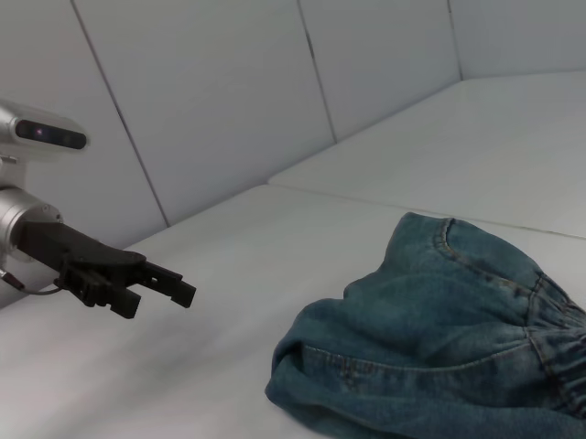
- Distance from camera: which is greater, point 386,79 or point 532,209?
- Point 386,79
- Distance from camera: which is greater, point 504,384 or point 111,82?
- Point 111,82
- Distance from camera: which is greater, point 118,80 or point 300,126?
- Point 300,126
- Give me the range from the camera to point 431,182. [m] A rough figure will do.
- 0.78 m
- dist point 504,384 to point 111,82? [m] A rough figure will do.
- 0.72 m
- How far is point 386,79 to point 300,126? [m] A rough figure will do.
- 0.23 m
